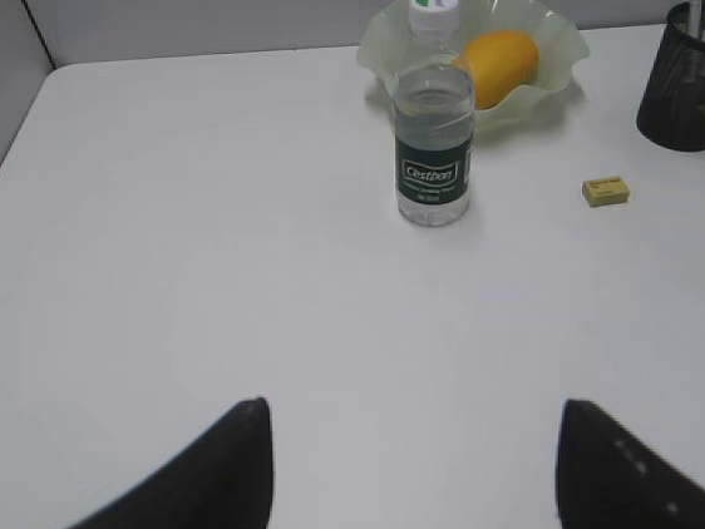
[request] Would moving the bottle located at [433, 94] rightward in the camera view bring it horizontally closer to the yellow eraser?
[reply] Yes
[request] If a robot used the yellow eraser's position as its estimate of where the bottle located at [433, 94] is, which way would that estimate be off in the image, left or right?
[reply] Right
